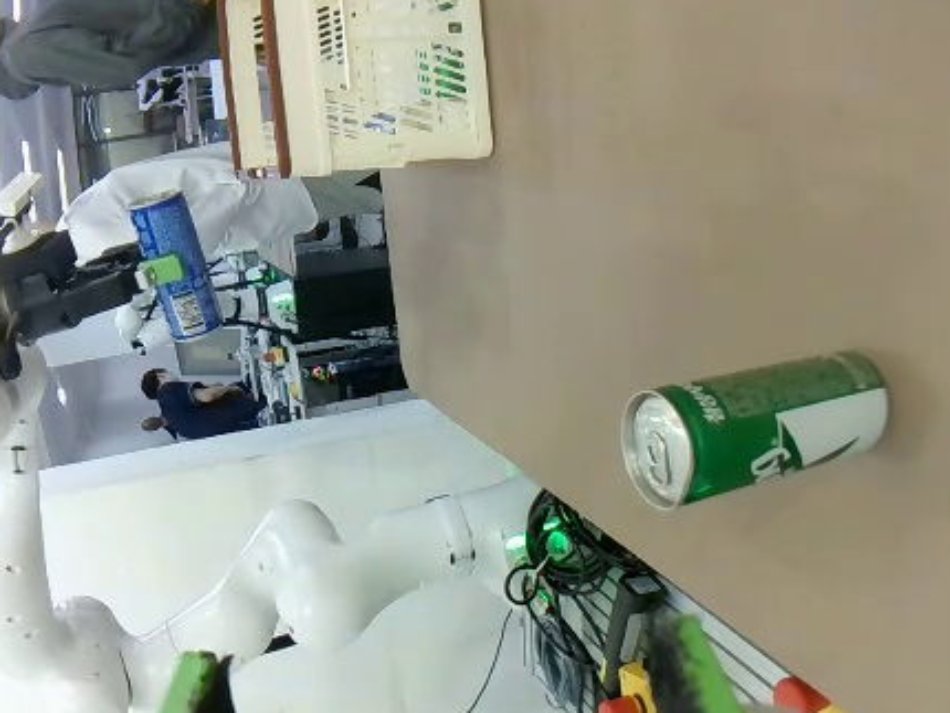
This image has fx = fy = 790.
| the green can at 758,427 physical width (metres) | 0.05 |
